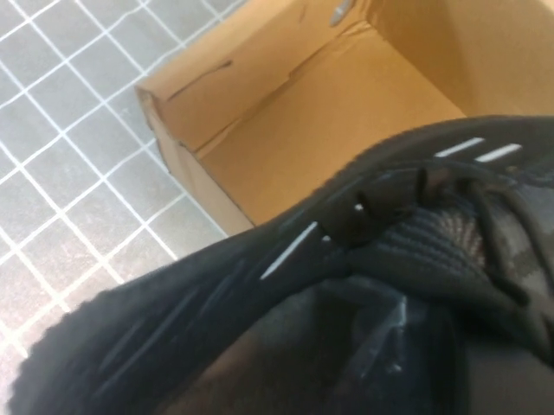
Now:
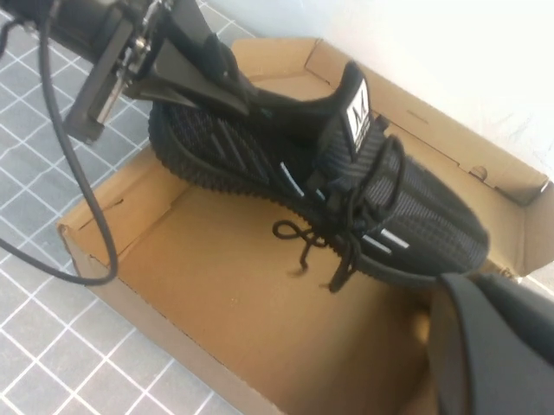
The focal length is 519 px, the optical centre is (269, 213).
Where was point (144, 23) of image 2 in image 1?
out of view
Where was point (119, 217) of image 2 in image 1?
[223, 86]
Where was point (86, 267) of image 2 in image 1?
[173, 156]
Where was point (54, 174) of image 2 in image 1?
[143, 16]
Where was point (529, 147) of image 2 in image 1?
out of view
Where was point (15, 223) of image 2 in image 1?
[89, 78]
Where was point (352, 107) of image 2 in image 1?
out of view
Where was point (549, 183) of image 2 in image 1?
out of view
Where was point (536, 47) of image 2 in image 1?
out of view
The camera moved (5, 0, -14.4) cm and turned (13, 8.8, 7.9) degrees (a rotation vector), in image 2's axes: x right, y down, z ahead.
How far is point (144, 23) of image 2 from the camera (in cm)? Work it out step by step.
Match in image 1: out of view, so can't triangulate
Depth ≈ 28.8 cm
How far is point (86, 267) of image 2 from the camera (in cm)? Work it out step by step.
Match in image 1: (173, 156)
Lens distortion: small
With the camera's turn undone = (173, 156) rotated by (-13, -8.8, -7.9) degrees = (88, 294)
Disparity in y = 294 - 267 = 27 px
Pixels from centre = 294 - 213 = 81 px
Depth = (focal length * move down - pixels from centre * move ahead) / disparity = (519 * 0 - 81 * (-14.4)) / 27 = (0 - (-1166.4)) / 27 = 1166.4 / 27 = 43.2 cm
